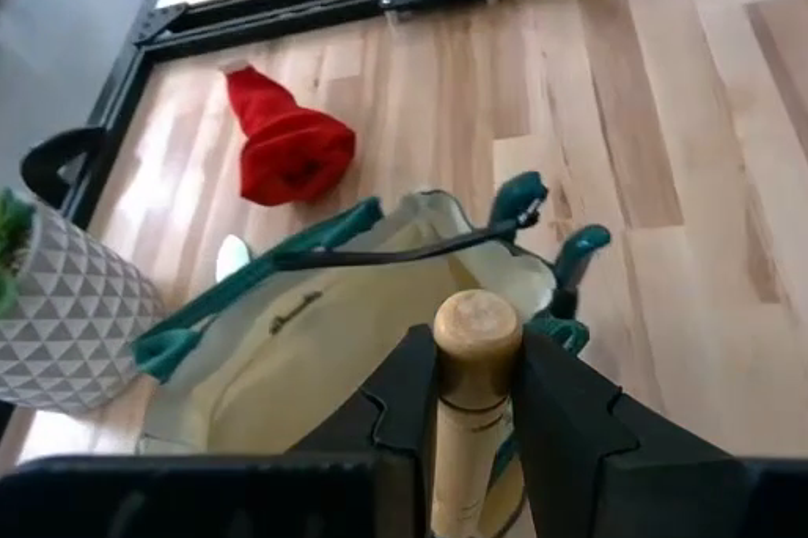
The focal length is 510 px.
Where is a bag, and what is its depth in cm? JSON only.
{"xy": [261, 354], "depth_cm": 25.9}
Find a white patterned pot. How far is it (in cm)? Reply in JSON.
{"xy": [41, 357], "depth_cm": 33.7}
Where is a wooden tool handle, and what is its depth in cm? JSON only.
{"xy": [478, 327], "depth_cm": 9.6}
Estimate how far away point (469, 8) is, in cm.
53.6
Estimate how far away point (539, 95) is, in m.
0.454
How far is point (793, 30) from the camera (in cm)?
42.1
